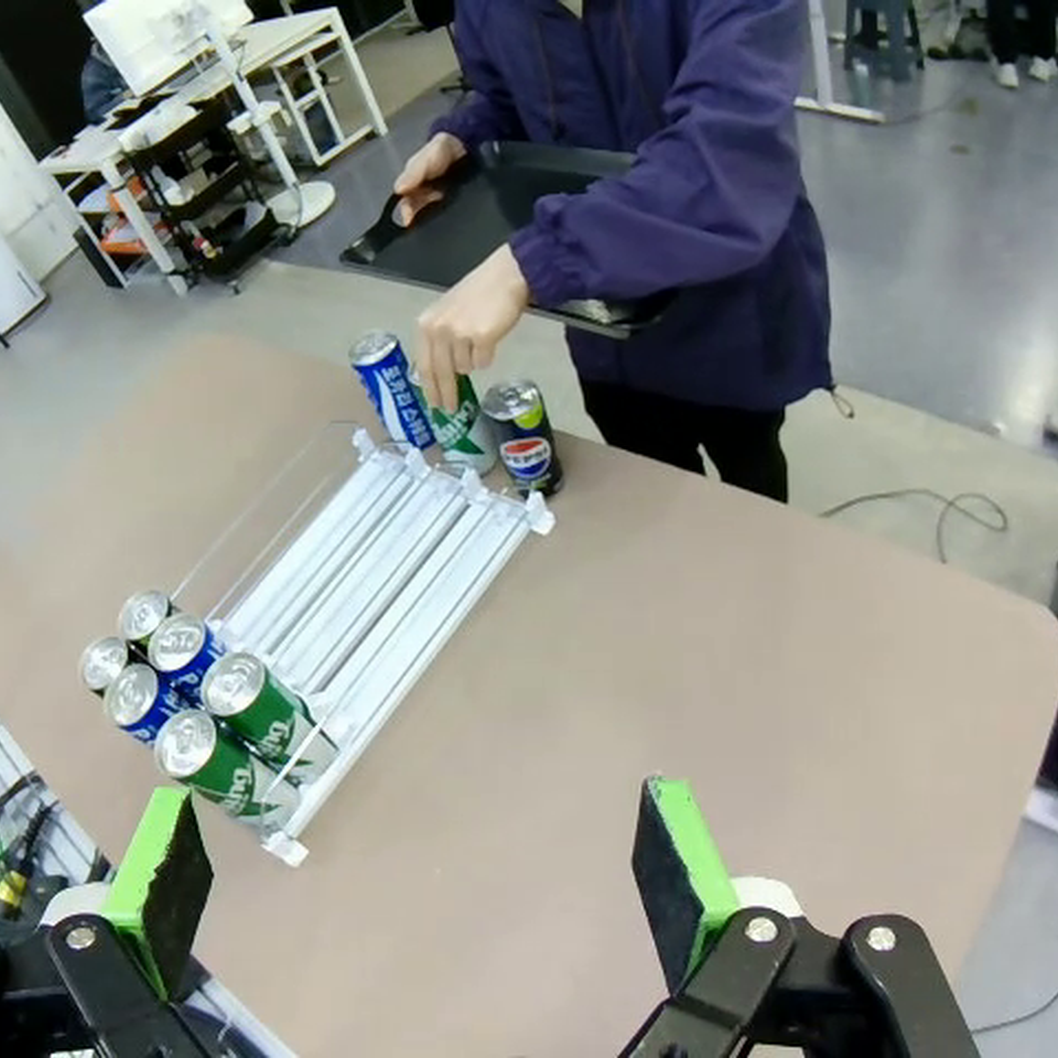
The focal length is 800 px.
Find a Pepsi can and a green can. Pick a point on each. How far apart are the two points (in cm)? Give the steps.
Pepsi can: pixel (184, 649), depth ≈ 59.1 cm
Green can: pixel (243, 695), depth ≈ 54.8 cm
Offset in the image plane ≈ 6.3 cm
Depth offset = 59.1 - 54.8 = 4.3 cm
Distance = sqrt(offset in the image plane^2 + depth offset^2) = sqrt(6.3^2 + 4.3^2) = 7.6 cm
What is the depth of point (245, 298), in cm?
293.7
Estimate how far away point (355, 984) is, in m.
0.54
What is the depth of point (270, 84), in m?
3.31
